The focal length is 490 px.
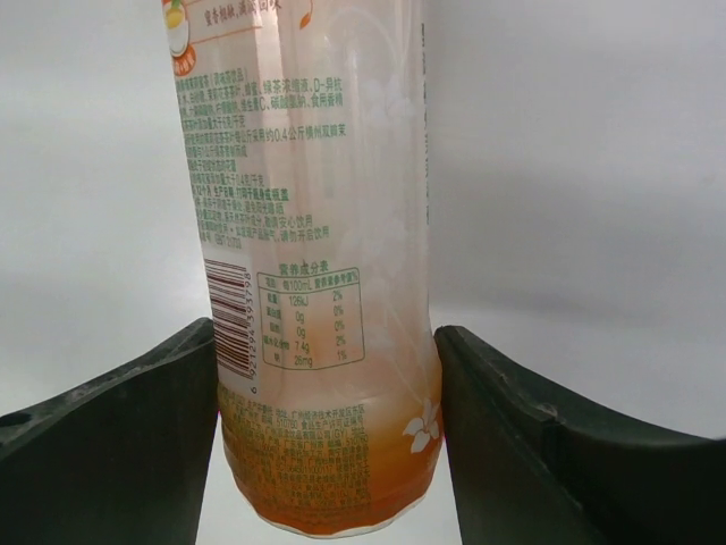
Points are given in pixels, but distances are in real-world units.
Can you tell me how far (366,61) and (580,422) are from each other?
0.250 ft

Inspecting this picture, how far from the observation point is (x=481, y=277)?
23.5 cm

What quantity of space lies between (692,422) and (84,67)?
1.129 feet

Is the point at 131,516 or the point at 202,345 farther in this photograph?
the point at 202,345

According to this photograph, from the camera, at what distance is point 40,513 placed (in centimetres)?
5.5

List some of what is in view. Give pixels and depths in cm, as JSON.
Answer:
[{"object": "orange bottle", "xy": [314, 228], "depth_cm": 10.1}]

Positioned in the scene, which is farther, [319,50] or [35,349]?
[35,349]

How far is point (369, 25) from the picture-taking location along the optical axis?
9.7 centimetres

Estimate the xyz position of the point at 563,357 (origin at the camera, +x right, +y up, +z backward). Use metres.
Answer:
(0.095, -0.040, -0.237)

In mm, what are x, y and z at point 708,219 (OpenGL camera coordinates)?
(149, 23, -216)

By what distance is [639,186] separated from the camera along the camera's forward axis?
21.8 cm

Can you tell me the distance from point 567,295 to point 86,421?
210 millimetres

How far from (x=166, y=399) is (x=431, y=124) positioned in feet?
0.576

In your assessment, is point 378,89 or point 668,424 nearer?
point 378,89

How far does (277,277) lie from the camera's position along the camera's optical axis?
101mm

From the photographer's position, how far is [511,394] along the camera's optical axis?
0.091m

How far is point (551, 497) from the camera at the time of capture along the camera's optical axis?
0.072 m

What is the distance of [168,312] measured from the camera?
0.261m
